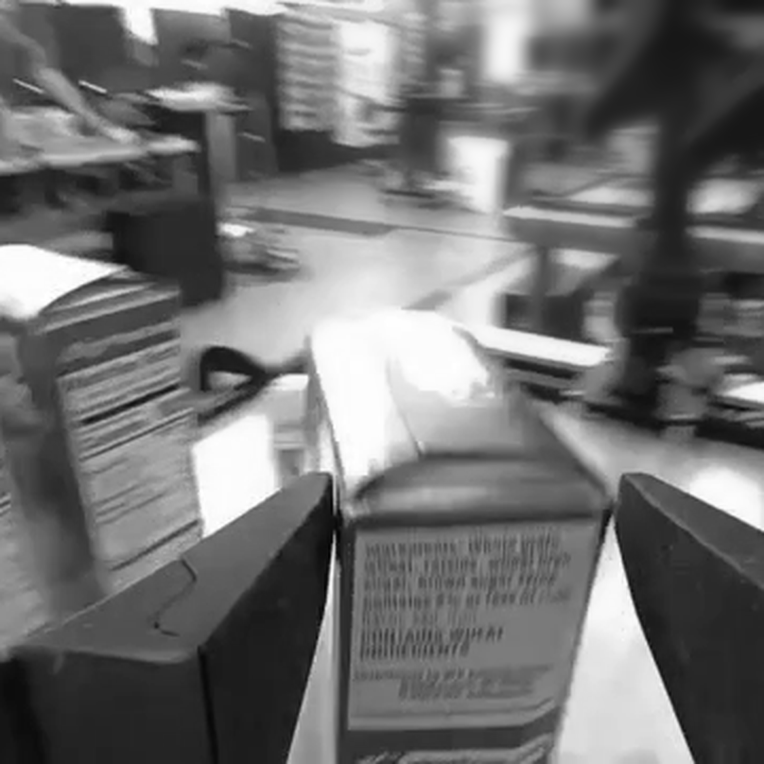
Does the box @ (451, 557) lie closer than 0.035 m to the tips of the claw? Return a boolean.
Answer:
true
